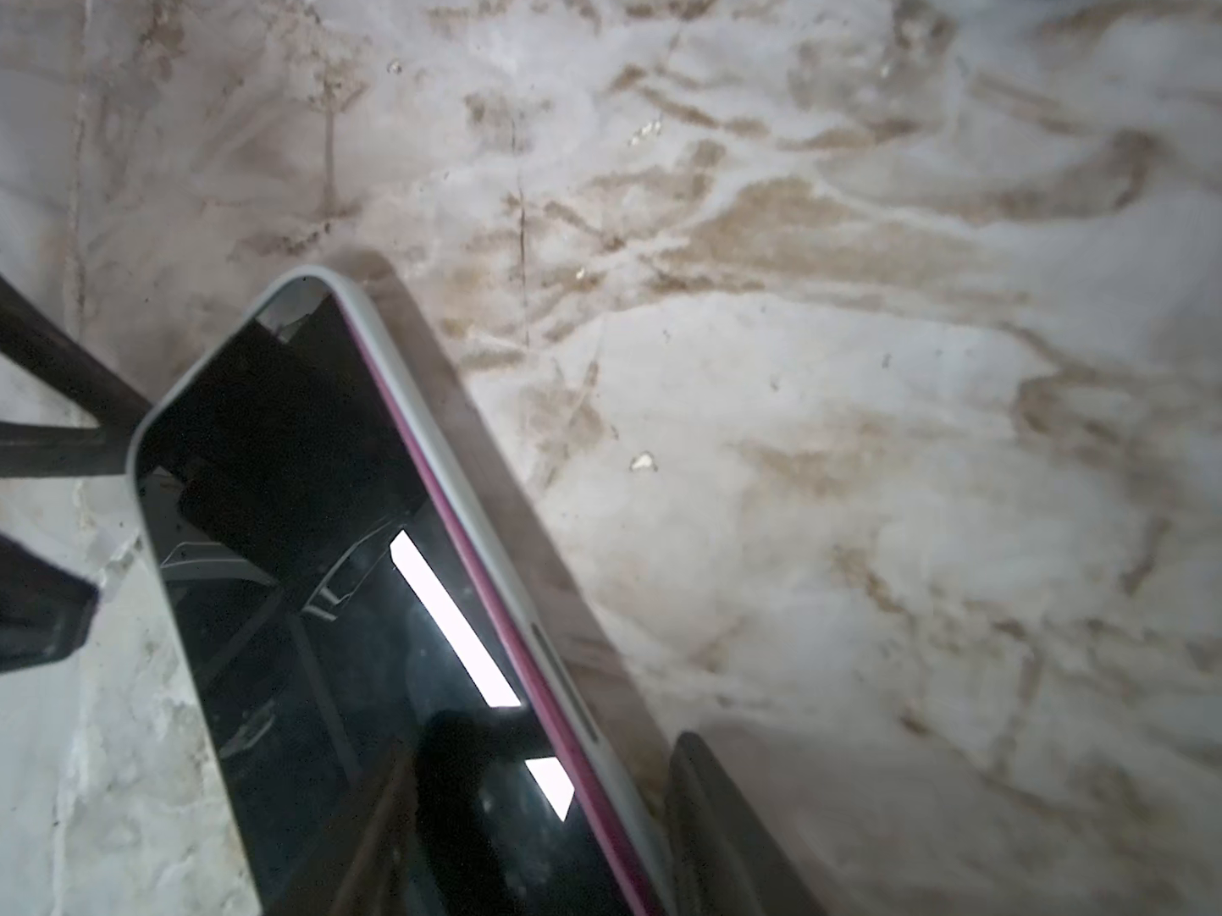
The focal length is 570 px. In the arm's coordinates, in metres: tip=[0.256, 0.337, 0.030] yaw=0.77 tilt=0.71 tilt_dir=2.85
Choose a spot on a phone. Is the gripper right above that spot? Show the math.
Phone: pixel (363, 638)
Where the gripper would land: (543, 760)
Offset right in the picture ≈ -0.038 m
Offset up in the picture ≈ 0.017 m
Picture right, in the arm's axes = (cos(yaw), sin(yaw)) = (cos(0.77), sin(0.77)) = (0.718, 0.696)
Picture up, in the arm's axes = (-sin(yaw), cos(yaw)) = (-0.696, 0.718)
Move = offset right × picture right + offset up × picture up = -0.038 × (0.718, 0.696) + 0.017 × (-0.696, 0.718) = (-0.039, -0.014) m
Goal = tip + move = (0.256, 0.337) + (-0.039, -0.014) = (0.217, 0.323) m
Distance to move = √((-0.039)² + (-0.014)²) = 0.041 m
Lined up (within 0.02 m)? 0.041 ≥ 0.02, so no
